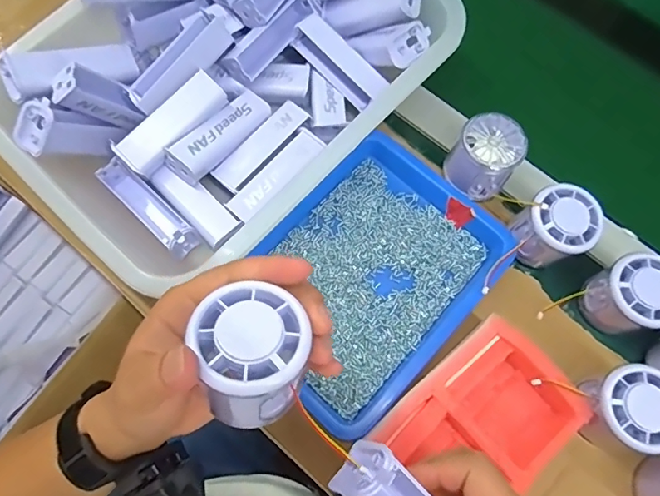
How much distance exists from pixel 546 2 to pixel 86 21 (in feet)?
2.365

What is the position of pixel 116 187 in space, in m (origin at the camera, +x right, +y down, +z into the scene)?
(-0.197, -0.056, 0.445)

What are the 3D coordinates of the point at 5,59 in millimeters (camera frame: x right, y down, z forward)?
(-256, -149, 380)

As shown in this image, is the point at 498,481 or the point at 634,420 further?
the point at 634,420

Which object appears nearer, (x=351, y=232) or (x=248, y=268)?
(x=248, y=268)

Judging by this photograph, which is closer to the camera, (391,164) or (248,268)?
(248,268)

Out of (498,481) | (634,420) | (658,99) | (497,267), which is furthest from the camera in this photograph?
(658,99)

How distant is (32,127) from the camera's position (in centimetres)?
36.1

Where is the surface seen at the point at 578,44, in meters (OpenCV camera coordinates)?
(0.423, -0.346, 0.820)

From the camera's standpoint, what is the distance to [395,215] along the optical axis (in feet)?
1.422

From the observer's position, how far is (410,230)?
427mm

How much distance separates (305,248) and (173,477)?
20.3 centimetres

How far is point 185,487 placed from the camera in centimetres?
30.4

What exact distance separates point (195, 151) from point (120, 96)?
0.261 feet

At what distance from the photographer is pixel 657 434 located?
12.73 inches

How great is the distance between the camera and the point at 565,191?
383 mm

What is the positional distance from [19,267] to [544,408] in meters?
0.842

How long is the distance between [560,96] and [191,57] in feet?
2.307

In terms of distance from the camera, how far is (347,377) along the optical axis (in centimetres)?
38.7

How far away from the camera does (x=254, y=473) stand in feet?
1.771

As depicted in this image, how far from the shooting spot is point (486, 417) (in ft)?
1.227

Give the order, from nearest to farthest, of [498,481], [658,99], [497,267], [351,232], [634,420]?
[498,481], [634,420], [497,267], [351,232], [658,99]

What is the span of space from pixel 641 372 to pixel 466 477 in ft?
0.603
